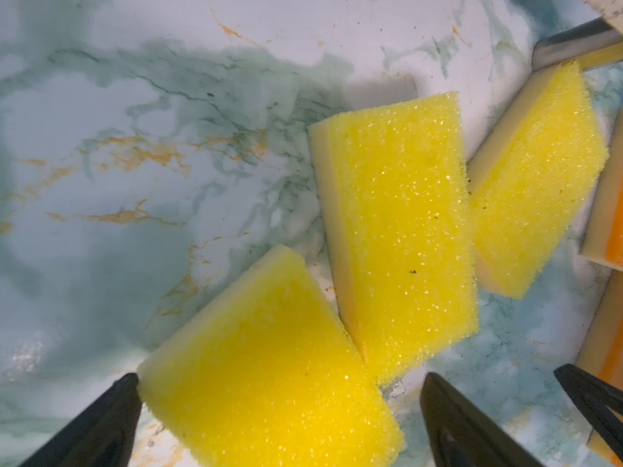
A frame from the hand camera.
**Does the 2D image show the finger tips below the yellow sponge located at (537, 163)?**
yep

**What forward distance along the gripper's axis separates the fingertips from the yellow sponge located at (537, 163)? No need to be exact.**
0.09m

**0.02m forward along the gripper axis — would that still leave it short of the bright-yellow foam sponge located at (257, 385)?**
nope

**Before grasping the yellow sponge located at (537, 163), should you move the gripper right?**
yep

